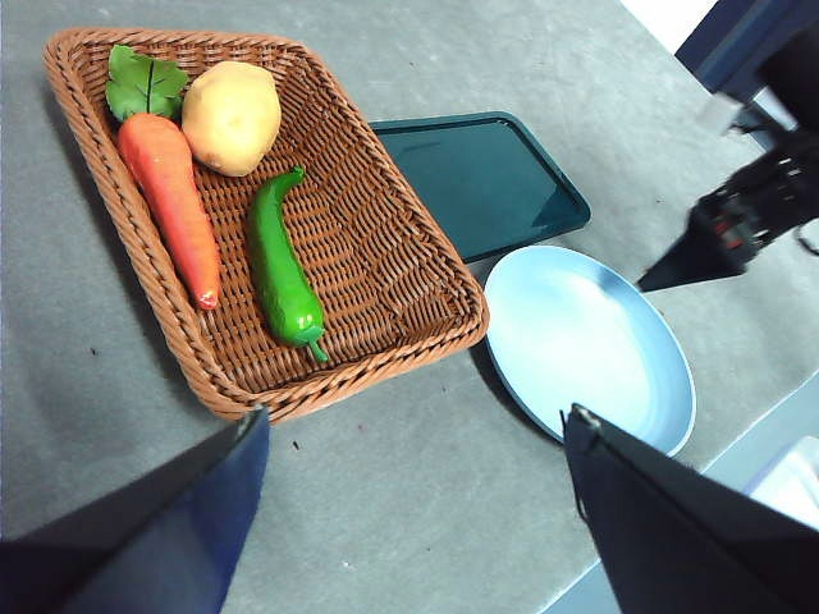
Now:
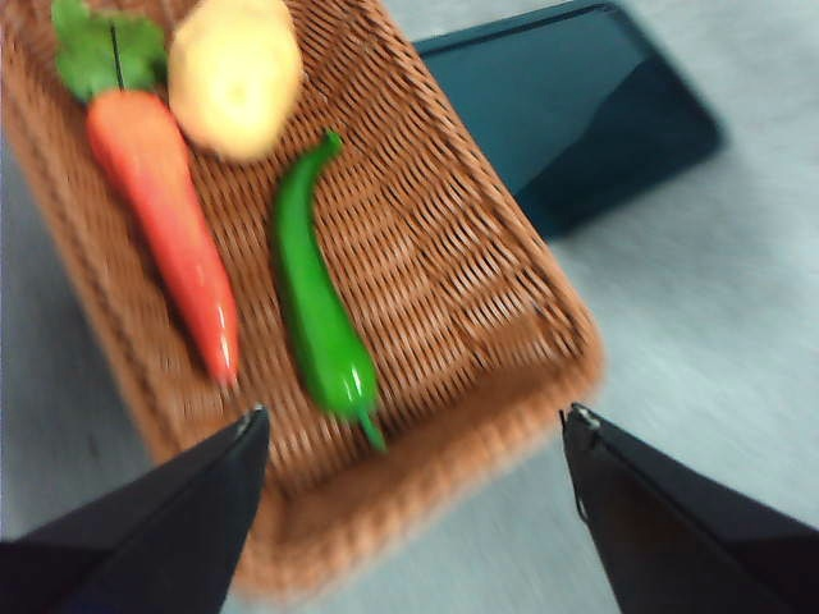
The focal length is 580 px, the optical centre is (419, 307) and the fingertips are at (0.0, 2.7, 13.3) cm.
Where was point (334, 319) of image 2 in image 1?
[294, 276]
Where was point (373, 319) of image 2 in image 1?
[321, 292]
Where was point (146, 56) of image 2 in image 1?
[168, 98]
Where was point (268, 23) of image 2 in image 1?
[260, 83]
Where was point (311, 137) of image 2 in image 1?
[281, 170]
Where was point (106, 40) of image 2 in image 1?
[145, 77]
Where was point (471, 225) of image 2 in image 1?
[398, 231]
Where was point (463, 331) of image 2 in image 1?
[388, 308]
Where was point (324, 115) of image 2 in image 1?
[291, 158]
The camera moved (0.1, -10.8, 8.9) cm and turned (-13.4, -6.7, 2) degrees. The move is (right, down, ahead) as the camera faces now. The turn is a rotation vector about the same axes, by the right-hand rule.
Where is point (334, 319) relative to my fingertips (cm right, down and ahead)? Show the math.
Match in image 1: (294, 276)
Lens distortion: small
Without the rotation = (294, 276) rotated by (13.4, 6.7, -2) degrees = (357, 141)
Parallax in y = 141 - 319 = -178 px
Pixels from centre = 141 - 307 = -166 px
Depth = (focal length · move down - pixels from centre · move ahead) / parallax = (580 · (-10.8) - (-166) · 8.9) / (-178) = (-6264 - (-1477.4)) / (-178) = -4786.6 / (-178) = 26.9 cm
Right of the camera = (x - centre x) · depth / focal length = (334 - 419) · 26.9 / 580 = -3.9 cm
Down from the camera = (y - centre y) · depth / focal length = (319 - 307) · 26.9 / 580 = 0.6 cm
Offset = (right, down, depth) - fingertips = (-3.9, 0.6, 26.9) - (0.0, 2.7, 13.3) = (-3.9, -2.1, 13.6) cm
Between the fingers? no
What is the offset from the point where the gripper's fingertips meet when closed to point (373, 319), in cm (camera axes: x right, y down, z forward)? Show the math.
Match in image 1: (321, 292)
Lens distortion: small
Without the rotation = (321, 292) rotated by (13.4, 6.7, -2) degrees = (385, 156)
Parallax in y = 156 - 319 = -163 px
Pixels from centre = 156 - 307 = -151 px
Depth = (focal length · move down - pixels from centre · move ahead) / parallax = (580 · (-10.8) - (-151) · 8.9) / (-163) = (-6264 - (-1343.9)) / (-163) = -4920.1 / (-163) = 30.2 cm
Right of the camera = (x - centre x) · depth / focal length = (373 - 419) · 30.2 / 580 = -2.4 cm
Down from the camera = (y - centre y) · depth / focal length = (319 - 307) · 30.2 / 580 = 0.6 cm
Offset = (right, down, depth) - fingertips = (-2.4, 0.6, 30.2) - (0.0, 2.7, 13.3) = (-2.4, -2.1, 16.9) cm
Between the fingers? no
